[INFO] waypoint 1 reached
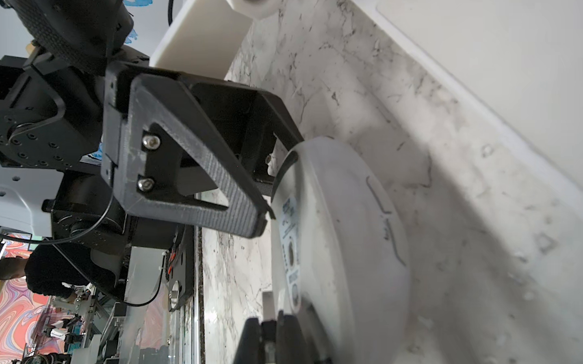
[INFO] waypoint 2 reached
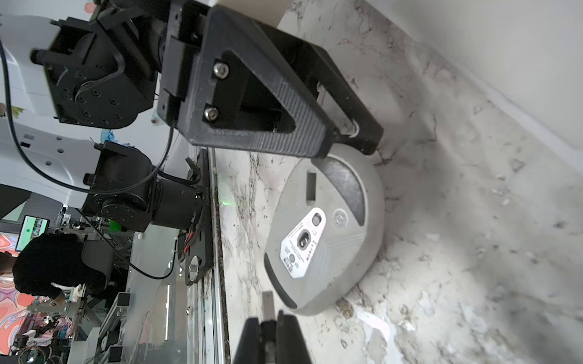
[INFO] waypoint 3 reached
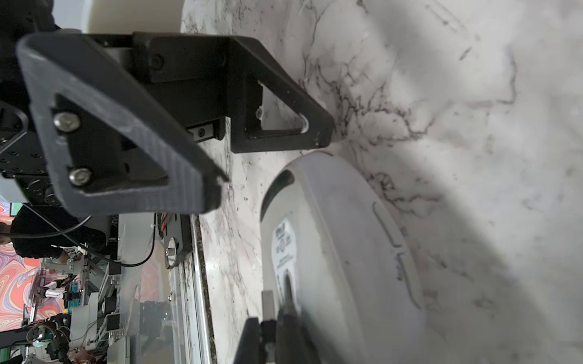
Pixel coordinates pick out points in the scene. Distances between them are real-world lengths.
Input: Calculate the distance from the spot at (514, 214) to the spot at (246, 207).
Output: ~15.8 centimetres
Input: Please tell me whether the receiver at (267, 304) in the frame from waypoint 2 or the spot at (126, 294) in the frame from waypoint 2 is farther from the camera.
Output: the spot at (126, 294) in the frame from waypoint 2
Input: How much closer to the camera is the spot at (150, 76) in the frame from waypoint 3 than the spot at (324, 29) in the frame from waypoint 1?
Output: 8.4 centimetres
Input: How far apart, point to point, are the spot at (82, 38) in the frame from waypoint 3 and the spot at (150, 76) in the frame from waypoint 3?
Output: ~2.8 centimetres
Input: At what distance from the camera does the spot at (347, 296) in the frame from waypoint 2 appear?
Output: ~17.6 centimetres
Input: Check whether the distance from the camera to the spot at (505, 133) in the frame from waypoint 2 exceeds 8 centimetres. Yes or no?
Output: yes
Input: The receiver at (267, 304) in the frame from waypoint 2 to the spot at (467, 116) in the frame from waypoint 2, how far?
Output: ~12.9 centimetres
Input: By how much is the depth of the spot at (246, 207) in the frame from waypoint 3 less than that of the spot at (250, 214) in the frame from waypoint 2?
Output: 8.7 centimetres
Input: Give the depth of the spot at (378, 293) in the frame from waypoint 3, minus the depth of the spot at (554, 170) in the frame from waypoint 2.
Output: -3.6 centimetres
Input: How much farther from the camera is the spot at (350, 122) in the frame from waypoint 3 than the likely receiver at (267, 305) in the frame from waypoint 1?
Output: 4.1 centimetres
